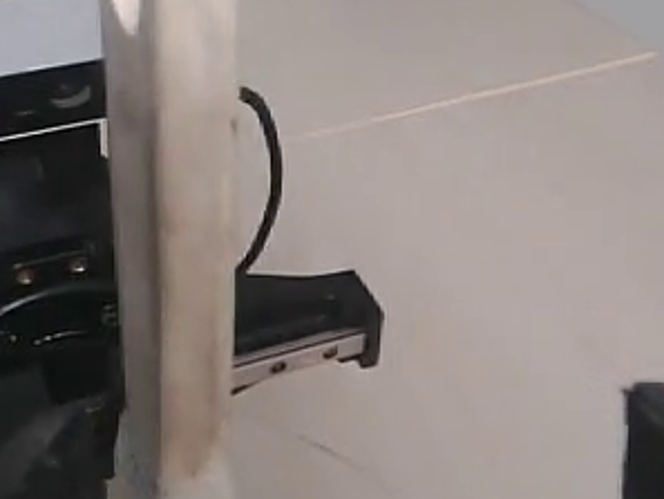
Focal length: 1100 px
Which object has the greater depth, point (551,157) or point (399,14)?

Of point (551,157) and point (399,14), the camera is farther from point (399,14).

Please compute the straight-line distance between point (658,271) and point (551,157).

In the real scene, point (658,271) and point (551,157) are separated by 0.154 metres, point to point.

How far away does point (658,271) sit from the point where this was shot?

The distance between the lens and point (658,271) is 0.598 metres.

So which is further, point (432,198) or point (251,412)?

As for point (432,198) and point (251,412), the farther away is point (432,198).

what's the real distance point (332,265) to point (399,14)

Point (399,14) lies at a distance from point (332,265) of about 0.437 metres.

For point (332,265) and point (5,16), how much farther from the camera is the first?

Depth-wise, point (332,265) exceeds point (5,16) by 0.385 metres.

